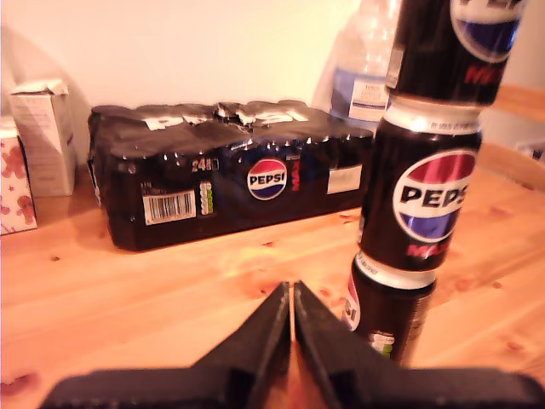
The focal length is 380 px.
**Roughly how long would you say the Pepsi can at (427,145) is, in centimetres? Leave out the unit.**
11.2

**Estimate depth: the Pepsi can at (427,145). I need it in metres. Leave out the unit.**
0.227

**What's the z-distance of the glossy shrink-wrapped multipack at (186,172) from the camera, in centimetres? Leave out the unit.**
45.8

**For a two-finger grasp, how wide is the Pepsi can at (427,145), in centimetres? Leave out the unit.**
6.0

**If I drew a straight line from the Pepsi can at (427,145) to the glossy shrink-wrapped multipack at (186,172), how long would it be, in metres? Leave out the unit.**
0.303

